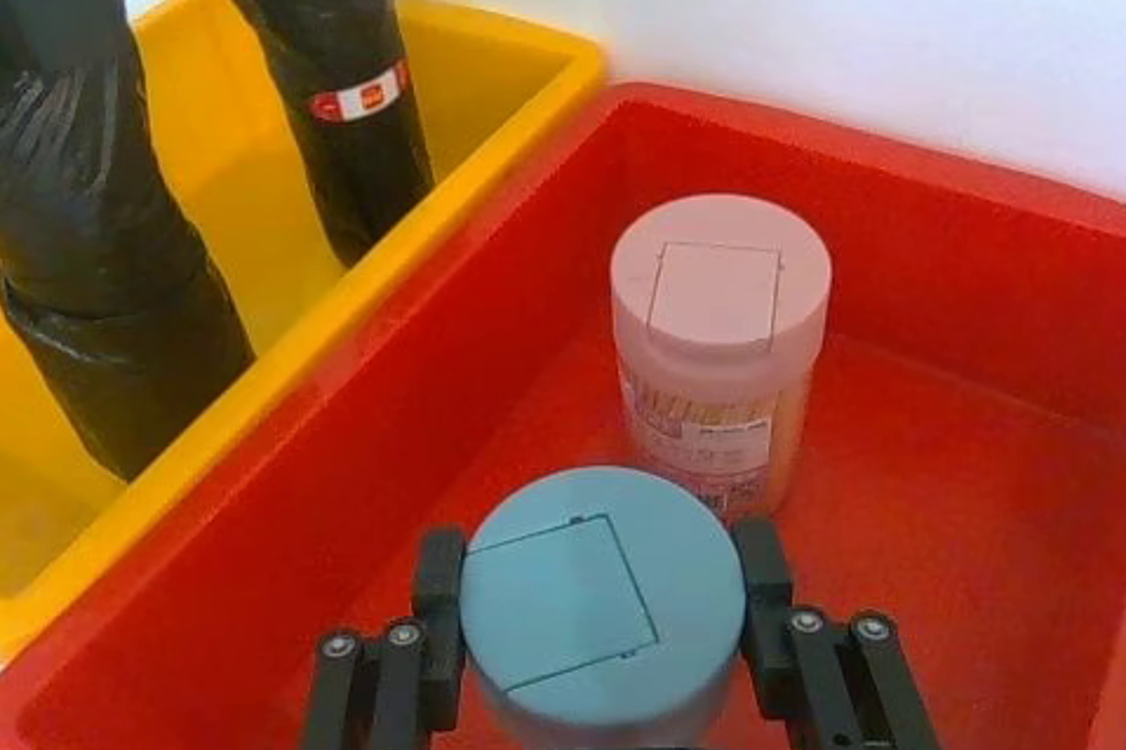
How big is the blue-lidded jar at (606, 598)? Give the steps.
True span: about 4.6 cm
Edge pixels: (459, 598), (746, 598)
Span in the image = 746 - 459 = 287 px
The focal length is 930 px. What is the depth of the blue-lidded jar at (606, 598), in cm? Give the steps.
Distance from the camera = focal length * true span / span in the image = 930 * 4.6 / 287 = 14.9 cm
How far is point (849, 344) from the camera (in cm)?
29.1
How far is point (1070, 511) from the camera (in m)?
0.25
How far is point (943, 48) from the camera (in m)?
0.24
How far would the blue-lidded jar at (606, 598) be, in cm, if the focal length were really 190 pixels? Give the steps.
Distance from the camera = focal length * true span / span in the image = 190 * 4.6 / 287 = 3.0 cm
